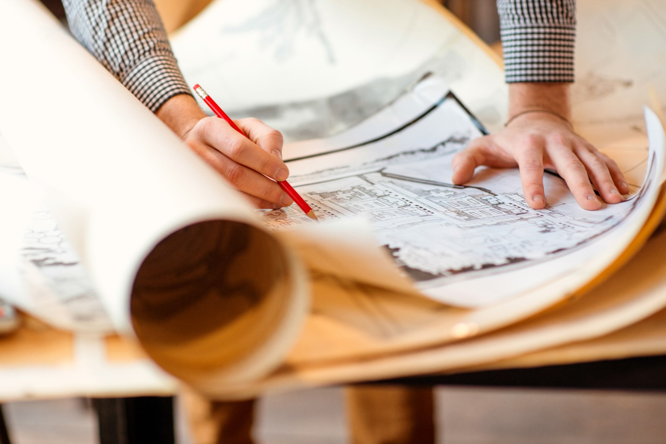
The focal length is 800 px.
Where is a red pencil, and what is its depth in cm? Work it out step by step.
Pixel: (235, 127)
Endpoints: (195, 84), (316, 219)
Size in pixels = sqrt((316 - 195)^2 + (219 - 84)^2) = 181 px
Physical size: about 17.5 cm
Depth = focal length * physical size / size in pixels = 800 * 17.5 / 181 = 77.3 cm
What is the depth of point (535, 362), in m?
0.550
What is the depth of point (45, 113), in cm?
65.7
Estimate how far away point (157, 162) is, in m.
0.559
